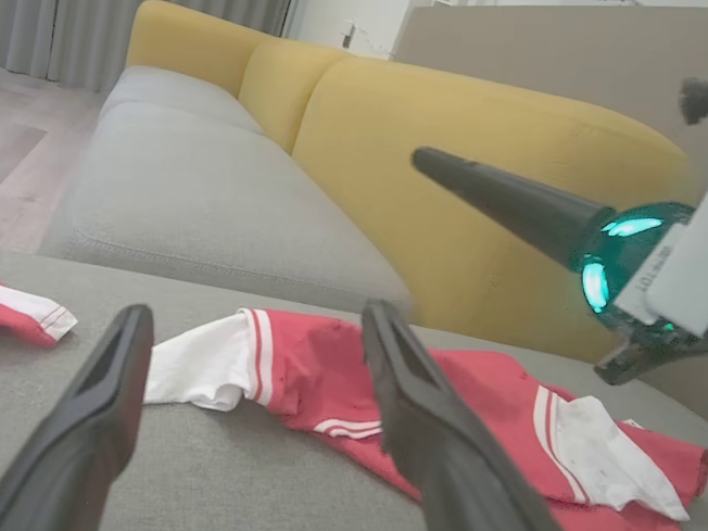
Does the camera see point (303, 144) at a greater distance than point (658, 281)? (yes/no)
Yes
From this vantage point, how far off is point (182, 105)? No need to be exact.
166 centimetres
Camera distance of point (321, 234)? No need to be exact.
91 centimetres
Say which is more distant from the camera: point (133, 153) or point (201, 40).
Point (201, 40)
